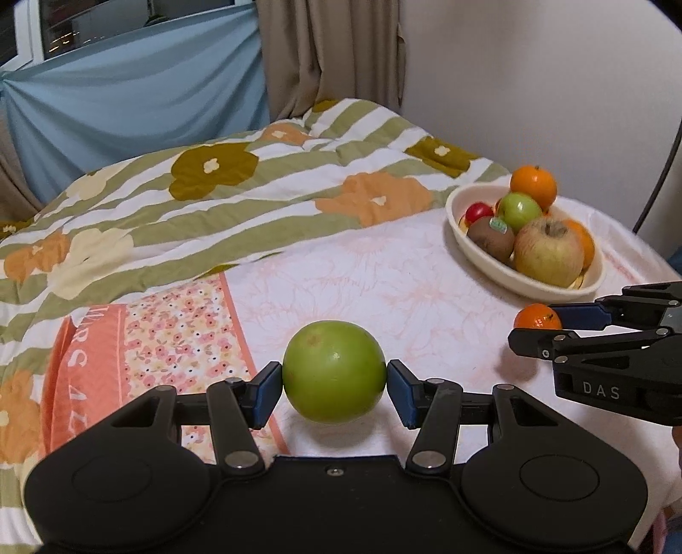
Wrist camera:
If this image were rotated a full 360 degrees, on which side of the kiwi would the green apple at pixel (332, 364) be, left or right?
Left
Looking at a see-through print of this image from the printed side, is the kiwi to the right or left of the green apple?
Right
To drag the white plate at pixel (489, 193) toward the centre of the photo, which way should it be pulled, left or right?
Left
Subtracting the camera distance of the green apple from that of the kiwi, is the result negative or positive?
Positive
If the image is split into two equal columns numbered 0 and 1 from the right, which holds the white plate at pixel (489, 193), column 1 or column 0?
Column 0
